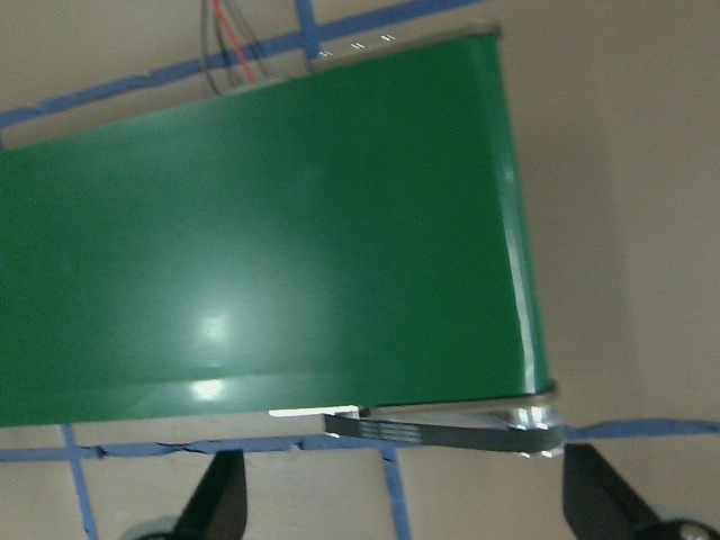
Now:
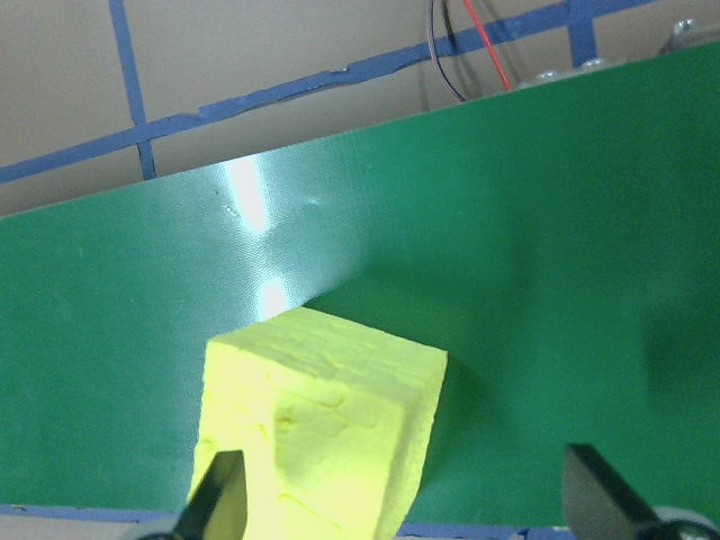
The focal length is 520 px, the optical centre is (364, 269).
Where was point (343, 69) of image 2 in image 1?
[146, 74]
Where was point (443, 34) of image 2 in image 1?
[218, 50]
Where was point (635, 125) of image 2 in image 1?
[288, 122]
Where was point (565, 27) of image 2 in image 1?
[302, 48]
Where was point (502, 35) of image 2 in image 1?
[258, 52]
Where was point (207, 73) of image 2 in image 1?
[42, 74]
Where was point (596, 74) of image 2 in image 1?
[267, 88]
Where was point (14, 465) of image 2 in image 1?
out of view
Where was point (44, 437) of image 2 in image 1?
out of view
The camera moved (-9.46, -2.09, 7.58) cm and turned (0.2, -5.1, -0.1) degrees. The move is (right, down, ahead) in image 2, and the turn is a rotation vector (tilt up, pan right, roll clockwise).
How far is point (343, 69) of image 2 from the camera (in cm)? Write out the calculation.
In image 1: (146, 74)
Lens distortion: small
With the camera's turn undone = (146, 74) rotated by (-0.2, 5.1, 0.1) degrees = (199, 82)
Shift in x = 199 - 343 = -144 px
Pixels from centre = 199 - 364 = -165 px
Depth = (focal length · move right - pixels from centre · move ahead) / shift = (520 · (-9.46) - (-165) · 7.58) / (-144) = (-4919.2 - (-1250.7)) / (-144) = -3668.5 / (-144) = 25.5 cm
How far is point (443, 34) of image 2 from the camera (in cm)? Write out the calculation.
In image 1: (218, 50)
Lens distortion: small
With the camera's turn undone = (218, 50) rotated by (-0.2, 5.1, 0.1) degrees = (267, 56)
Shift in x = 267 - 443 = -176 px
Pixels from centre = 267 - 364 = -97 px
Depth = (focal length · move right - pixels from centre · move ahead) / shift = (520 · (-9.46) - (-97) · 7.58) / (-176) = (-4919.2 - (-735.26)) / (-176) = -4183.94 / (-176) = 23.8 cm
